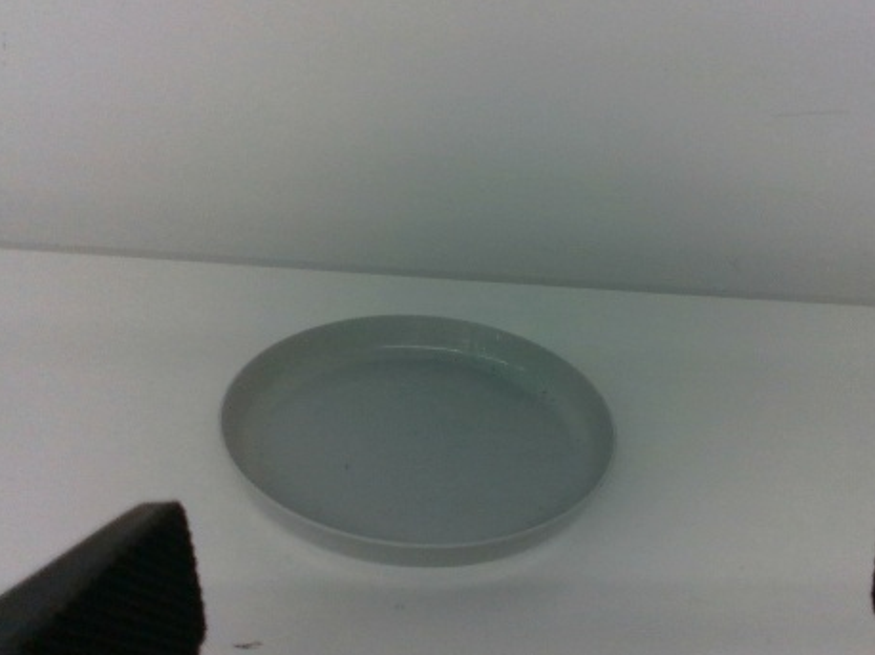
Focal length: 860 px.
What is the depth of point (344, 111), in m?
0.579
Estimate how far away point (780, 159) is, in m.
0.623
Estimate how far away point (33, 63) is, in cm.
54.7
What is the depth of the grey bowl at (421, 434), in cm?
41.4
